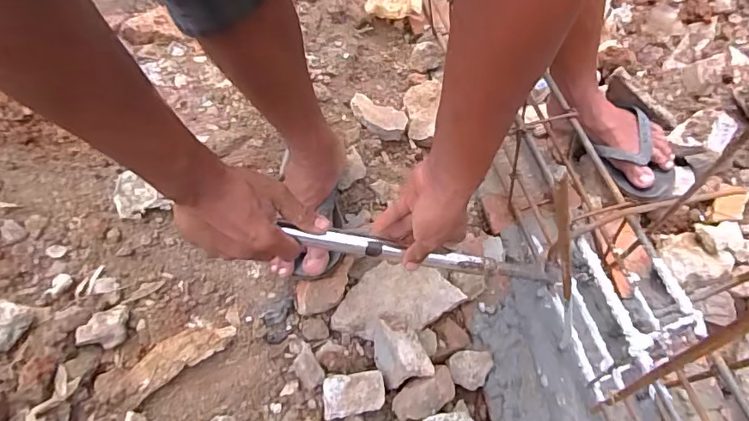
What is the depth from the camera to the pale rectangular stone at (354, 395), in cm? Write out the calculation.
Opposite edges: (322, 400), (385, 391)
Physical size parallel to the image plane ~ 7.9 cm
Size in the image = sqrt((385 - 322)**2 + (400 - 391)**2) = 64 px
Focal length ~ 510 px
Distance from the camera = focal length * physical size / size in the image = 510 * 7.9 / 64 = 63.0 cm
